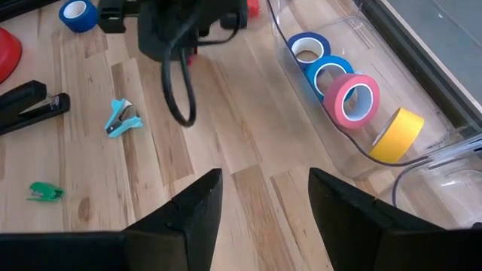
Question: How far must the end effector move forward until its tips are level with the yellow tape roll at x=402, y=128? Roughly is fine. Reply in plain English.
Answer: The forward distance from the fingertips along the approach axis to the yellow tape roll at x=402, y=128 is 131 mm.

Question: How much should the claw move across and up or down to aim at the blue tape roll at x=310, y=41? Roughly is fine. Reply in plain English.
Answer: Pointing the fingers straight at the blue tape roll at x=310, y=41 calls for a shift of 81 mm to the right and 59 mm up.

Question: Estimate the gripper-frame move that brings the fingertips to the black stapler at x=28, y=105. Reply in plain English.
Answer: The fingertips will meet the black stapler at x=28, y=105 after a gripper-frame move of 329 mm to the left, 29 mm down and 254 mm forward.

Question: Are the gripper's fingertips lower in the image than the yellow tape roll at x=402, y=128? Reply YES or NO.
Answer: YES.

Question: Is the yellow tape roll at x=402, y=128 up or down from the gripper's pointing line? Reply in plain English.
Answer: For pointing at the yellow tape roll at x=402, y=128, the required vertical shift in the gripper frame is down.

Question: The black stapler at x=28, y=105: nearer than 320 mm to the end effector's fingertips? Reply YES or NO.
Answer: NO

